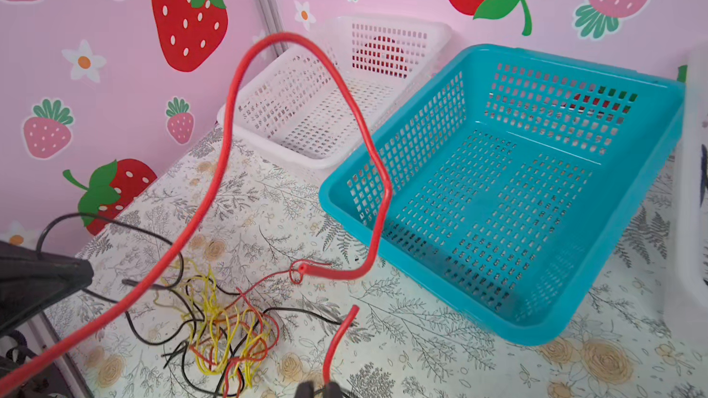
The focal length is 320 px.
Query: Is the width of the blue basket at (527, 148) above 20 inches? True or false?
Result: false
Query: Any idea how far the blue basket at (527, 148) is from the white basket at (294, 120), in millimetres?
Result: My estimate is 401 millimetres.
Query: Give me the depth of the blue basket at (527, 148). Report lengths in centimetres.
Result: 47.3 centimetres, roughly.
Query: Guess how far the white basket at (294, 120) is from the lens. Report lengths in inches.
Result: 25.1 inches or so.
